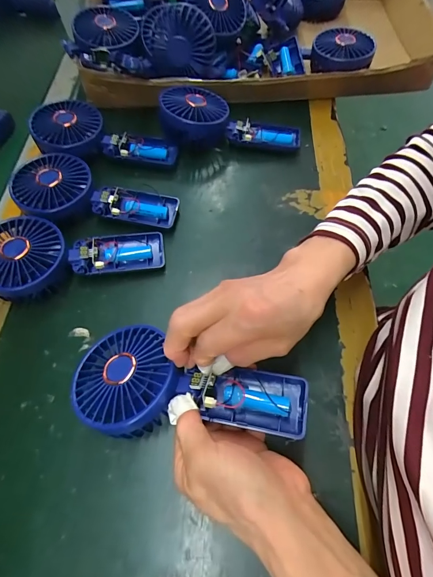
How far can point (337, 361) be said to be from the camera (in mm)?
308

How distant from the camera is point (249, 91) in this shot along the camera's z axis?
45.6 cm

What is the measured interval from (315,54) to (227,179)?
0.793ft

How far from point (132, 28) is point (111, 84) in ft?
0.301

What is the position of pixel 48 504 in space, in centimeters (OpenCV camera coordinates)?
(-13.3, 17.1, 26.2)

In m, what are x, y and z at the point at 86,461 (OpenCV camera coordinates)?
(-0.108, 0.144, 0.276)

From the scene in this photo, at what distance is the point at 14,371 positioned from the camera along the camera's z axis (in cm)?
31.1

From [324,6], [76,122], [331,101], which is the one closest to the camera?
[76,122]

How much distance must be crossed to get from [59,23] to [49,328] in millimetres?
574

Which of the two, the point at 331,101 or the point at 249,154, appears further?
the point at 331,101

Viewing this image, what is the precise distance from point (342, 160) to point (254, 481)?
0.394 meters

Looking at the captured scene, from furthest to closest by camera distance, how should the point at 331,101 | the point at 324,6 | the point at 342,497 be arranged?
the point at 324,6 → the point at 331,101 → the point at 342,497

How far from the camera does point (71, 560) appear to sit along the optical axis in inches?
9.75

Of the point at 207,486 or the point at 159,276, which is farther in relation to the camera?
the point at 159,276

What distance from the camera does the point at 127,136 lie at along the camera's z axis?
0.438 m

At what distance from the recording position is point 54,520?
0.845ft

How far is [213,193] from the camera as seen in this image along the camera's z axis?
408 mm

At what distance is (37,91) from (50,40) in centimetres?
15.4

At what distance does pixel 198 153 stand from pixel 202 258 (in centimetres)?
16.5

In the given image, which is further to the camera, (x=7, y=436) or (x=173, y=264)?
(x=173, y=264)

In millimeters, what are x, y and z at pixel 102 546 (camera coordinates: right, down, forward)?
(-87, 196, 252)

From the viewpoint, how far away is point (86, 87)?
0.469m

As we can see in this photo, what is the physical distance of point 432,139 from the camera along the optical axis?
0.948ft
